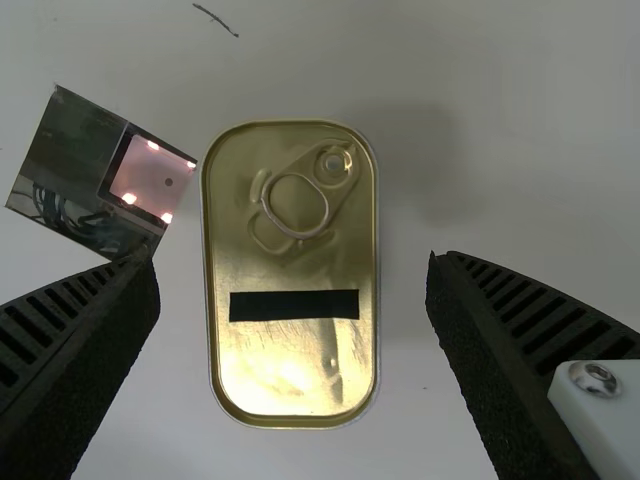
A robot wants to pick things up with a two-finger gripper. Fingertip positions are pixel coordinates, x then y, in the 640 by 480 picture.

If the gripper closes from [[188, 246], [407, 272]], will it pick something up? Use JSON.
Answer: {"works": true}

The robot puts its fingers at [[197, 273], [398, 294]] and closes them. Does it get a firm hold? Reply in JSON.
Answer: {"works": true}

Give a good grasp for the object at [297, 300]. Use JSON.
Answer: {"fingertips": [[200, 265], [395, 265]]}

